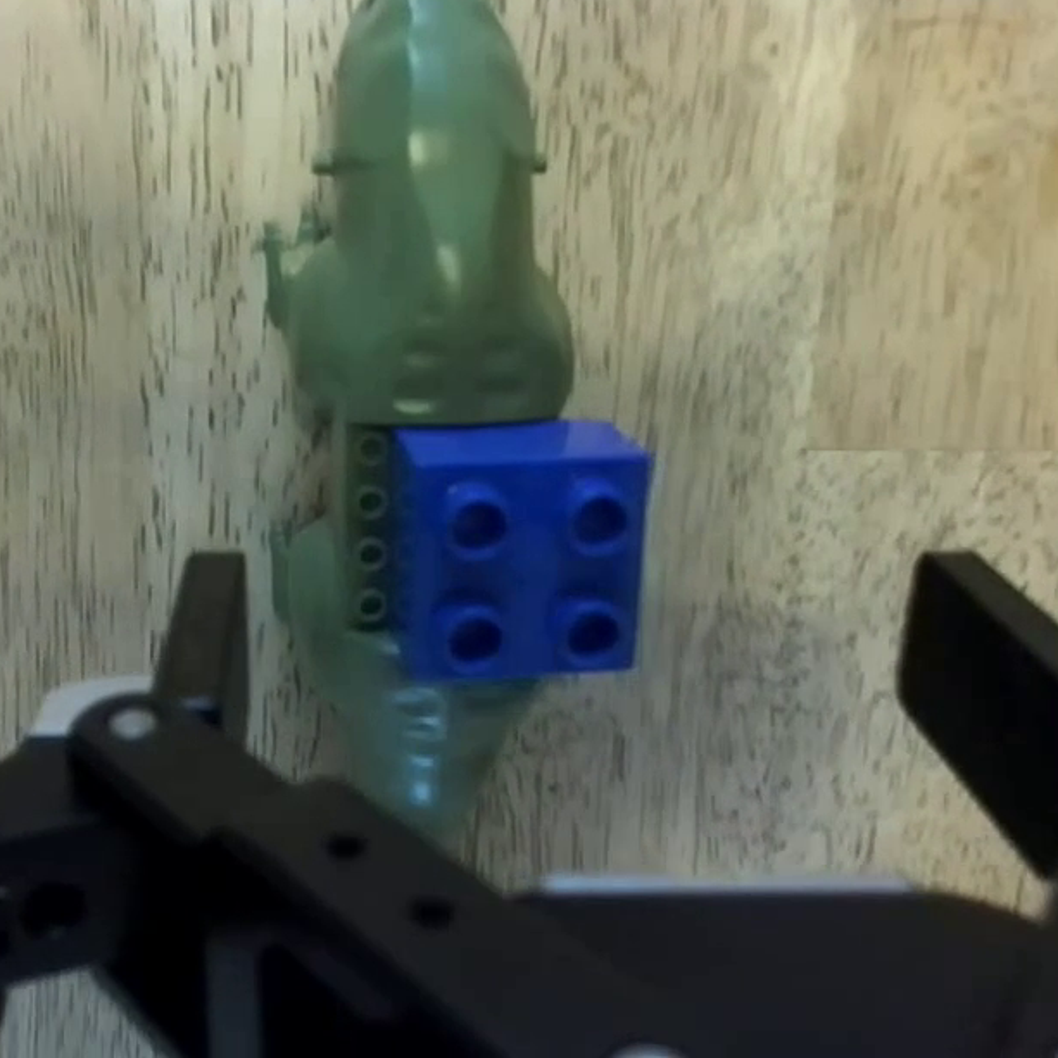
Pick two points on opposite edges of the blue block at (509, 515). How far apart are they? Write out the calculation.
Physical size ≈ 3.5 cm
Edges: (509, 425), (509, 679)
Apparent size = 679 - 425 = 254 px
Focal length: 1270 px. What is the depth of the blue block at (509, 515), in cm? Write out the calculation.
Depth = focal length * physical size / apparent size = 1270 * 3.5 / 254 = 17.5 cm
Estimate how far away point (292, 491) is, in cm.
23.9
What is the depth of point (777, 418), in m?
0.249
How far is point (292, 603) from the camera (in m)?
0.210
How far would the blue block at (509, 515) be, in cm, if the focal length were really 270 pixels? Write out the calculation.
Depth = focal length * physical size / apparent size = 270 * 3.5 / 254 = 3.7 cm
